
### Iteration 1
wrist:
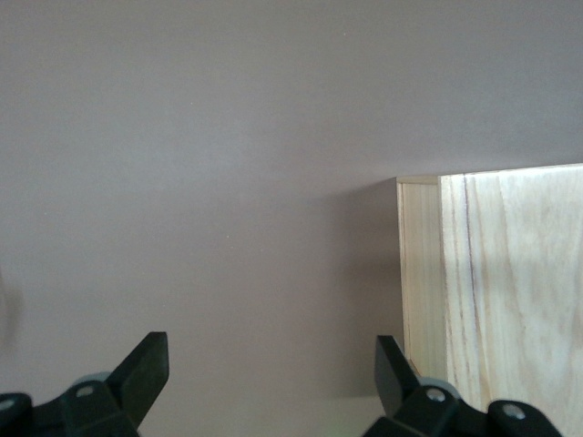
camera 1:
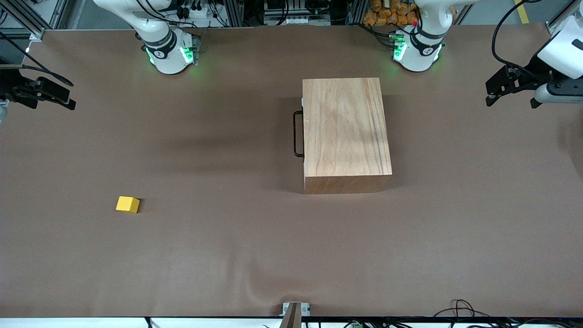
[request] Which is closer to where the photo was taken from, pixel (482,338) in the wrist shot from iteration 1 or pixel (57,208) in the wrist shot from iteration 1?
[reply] pixel (482,338) in the wrist shot from iteration 1
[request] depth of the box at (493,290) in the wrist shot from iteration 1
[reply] 42.6 centimeters

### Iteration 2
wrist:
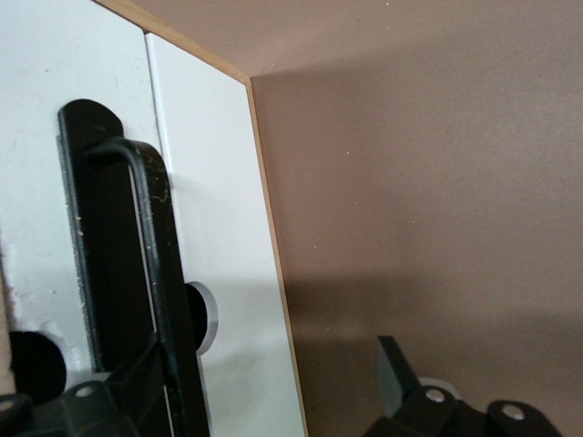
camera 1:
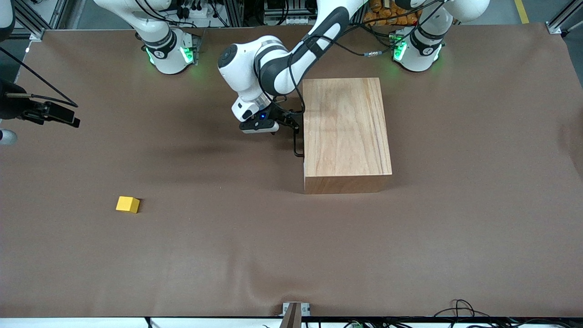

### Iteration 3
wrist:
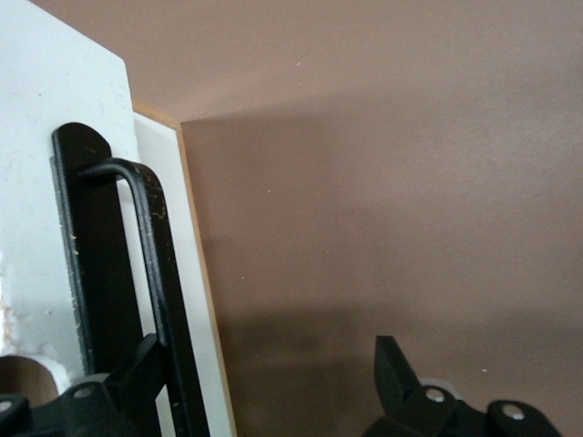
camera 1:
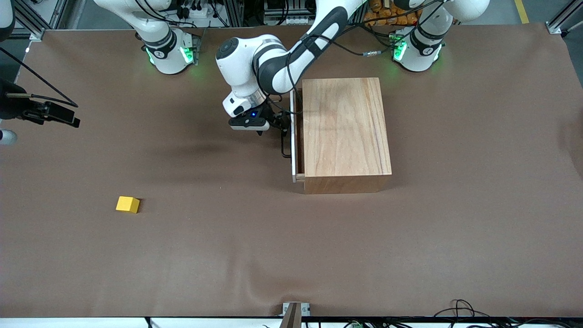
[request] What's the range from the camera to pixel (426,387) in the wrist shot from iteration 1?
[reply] 11.2 centimeters
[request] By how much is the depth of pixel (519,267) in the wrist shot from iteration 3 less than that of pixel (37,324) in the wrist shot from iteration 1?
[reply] 43.6 centimeters
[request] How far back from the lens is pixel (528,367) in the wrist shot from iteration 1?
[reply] 43.6 centimeters
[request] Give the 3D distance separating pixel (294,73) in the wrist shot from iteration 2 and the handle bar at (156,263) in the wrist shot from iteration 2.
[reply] 21.0 centimeters
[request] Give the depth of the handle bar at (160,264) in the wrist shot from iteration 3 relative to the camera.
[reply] 14.5 centimeters
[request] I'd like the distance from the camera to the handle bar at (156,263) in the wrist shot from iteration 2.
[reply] 13.1 centimeters
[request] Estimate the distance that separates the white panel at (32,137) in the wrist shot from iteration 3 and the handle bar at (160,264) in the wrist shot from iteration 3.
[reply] 8.2 centimeters
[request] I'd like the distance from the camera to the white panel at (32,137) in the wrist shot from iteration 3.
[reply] 15.4 centimeters
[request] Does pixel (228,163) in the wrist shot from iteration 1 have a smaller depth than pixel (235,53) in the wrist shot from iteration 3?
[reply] no
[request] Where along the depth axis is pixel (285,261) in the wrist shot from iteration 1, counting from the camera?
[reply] 64.7 centimeters
